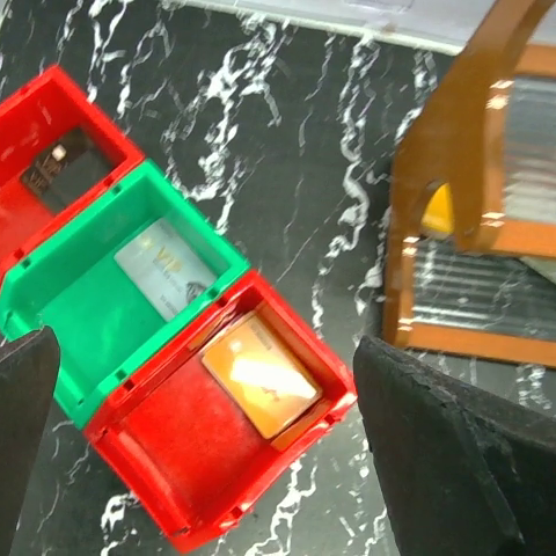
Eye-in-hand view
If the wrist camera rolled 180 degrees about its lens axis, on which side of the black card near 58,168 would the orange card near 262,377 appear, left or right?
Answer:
Left.
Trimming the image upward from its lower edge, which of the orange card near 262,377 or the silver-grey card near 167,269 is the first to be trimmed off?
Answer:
The orange card.
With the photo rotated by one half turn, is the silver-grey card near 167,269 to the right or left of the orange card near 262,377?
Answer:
Right.
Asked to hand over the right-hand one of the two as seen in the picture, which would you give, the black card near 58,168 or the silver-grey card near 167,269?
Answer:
The silver-grey card.
